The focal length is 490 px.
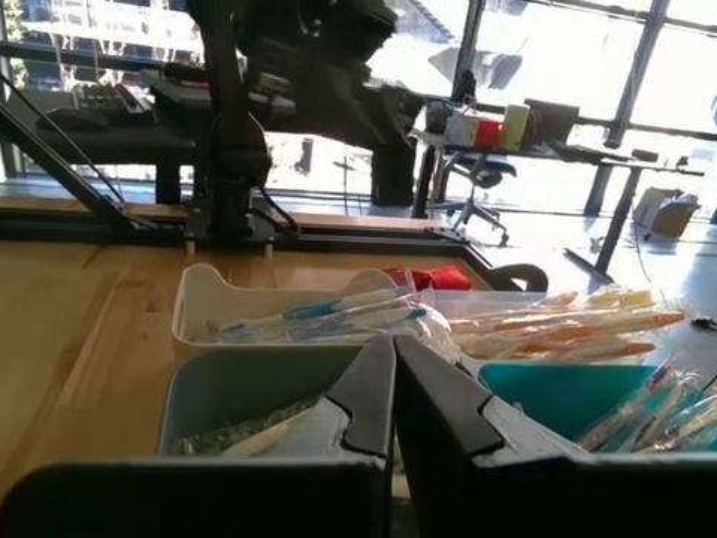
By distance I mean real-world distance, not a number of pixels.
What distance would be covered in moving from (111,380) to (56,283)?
7.89 inches

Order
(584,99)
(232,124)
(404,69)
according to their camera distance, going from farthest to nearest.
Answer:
1. (584,99)
2. (404,69)
3. (232,124)

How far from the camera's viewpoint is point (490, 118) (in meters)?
2.368

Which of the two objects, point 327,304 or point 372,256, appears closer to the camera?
point 327,304

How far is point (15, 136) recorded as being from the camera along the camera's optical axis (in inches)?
22.71

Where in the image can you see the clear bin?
(614, 299)

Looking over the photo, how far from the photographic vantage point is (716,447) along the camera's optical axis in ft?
1.146

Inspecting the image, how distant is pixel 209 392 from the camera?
0.325 metres

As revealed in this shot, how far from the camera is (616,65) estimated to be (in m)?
3.710

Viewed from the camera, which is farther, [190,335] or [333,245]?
[333,245]

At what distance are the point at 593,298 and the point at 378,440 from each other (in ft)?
1.540

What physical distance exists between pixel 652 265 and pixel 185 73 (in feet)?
10.980

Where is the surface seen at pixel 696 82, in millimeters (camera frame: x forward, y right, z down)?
(3927, 2766, -1522)

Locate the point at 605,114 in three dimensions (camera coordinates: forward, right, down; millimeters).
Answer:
(3852, 1978, -1238)

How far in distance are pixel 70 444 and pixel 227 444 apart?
12.6 centimetres

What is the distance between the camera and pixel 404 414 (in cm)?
8.8

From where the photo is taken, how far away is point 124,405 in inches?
14.90

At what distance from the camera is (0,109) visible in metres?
0.561
